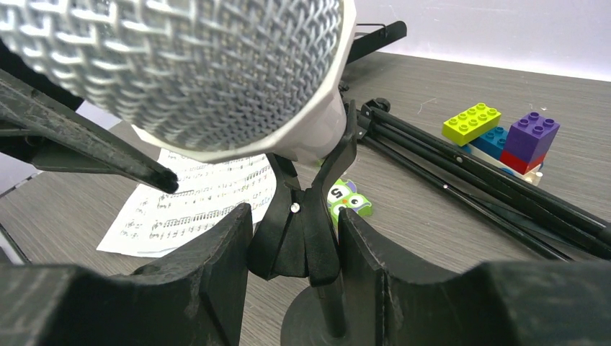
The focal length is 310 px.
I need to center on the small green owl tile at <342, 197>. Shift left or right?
I'm going with right.
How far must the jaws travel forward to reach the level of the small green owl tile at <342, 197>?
About 5.8 in.
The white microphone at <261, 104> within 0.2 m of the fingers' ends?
yes
